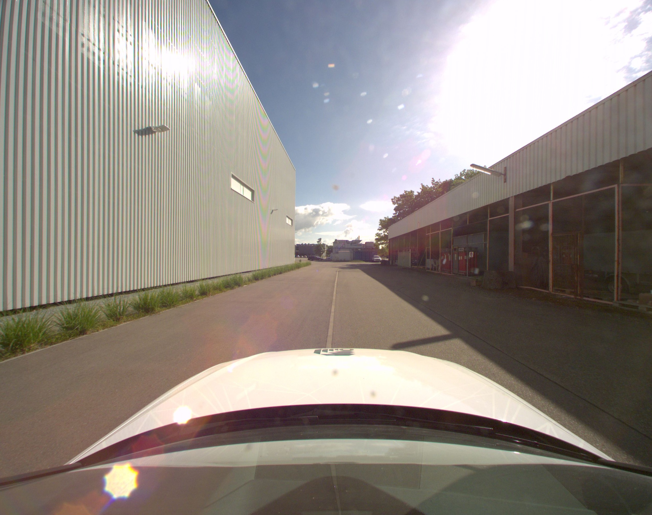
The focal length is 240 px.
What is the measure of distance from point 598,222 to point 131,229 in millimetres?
31649

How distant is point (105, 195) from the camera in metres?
7.30

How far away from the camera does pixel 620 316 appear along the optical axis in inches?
213

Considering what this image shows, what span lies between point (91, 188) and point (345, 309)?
7.87 metres

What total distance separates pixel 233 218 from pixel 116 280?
8.97m

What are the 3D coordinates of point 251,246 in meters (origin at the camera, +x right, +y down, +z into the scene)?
(-6.24, -0.74, 19.33)

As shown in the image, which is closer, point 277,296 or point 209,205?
point 277,296

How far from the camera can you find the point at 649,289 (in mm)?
6121

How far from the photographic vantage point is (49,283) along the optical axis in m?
5.91

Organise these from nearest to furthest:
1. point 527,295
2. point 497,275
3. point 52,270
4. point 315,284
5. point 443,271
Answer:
point 52,270
point 527,295
point 497,275
point 315,284
point 443,271

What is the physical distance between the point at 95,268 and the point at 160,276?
257cm

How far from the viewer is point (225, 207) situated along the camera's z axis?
49.0ft

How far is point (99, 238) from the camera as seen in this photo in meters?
7.15

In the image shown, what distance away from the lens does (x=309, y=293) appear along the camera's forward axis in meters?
9.88

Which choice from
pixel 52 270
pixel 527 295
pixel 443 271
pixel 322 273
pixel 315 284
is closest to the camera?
pixel 52 270

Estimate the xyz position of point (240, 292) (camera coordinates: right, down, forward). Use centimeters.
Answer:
(-353, 141, 954)

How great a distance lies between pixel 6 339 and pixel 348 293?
8369 mm

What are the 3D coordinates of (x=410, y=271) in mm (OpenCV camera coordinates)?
(7062, 1375, 21665)

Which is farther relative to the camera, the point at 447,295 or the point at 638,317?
the point at 447,295

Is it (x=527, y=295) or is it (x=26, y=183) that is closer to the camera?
(x=26, y=183)

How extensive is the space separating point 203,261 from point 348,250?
60.1 m

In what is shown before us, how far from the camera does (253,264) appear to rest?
65.0 feet

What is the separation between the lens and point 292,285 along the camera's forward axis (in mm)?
12352
